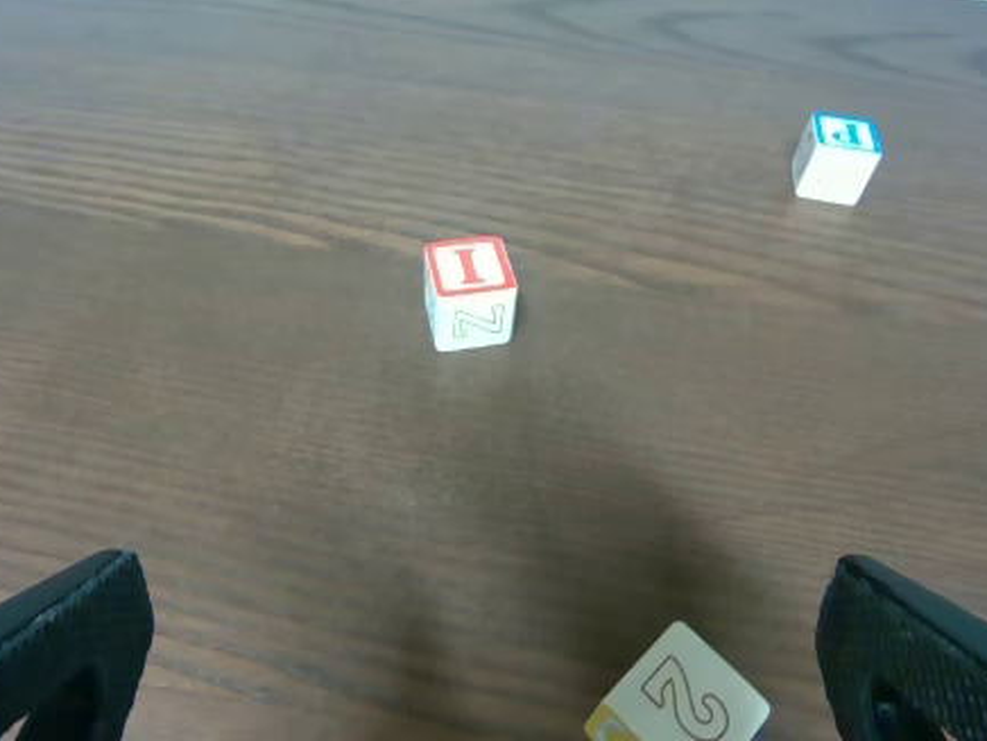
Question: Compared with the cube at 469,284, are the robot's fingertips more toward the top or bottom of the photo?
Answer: bottom

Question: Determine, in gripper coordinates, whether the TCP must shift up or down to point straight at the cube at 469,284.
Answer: down

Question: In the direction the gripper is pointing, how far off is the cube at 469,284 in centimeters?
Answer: 17.6

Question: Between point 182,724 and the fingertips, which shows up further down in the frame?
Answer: point 182,724

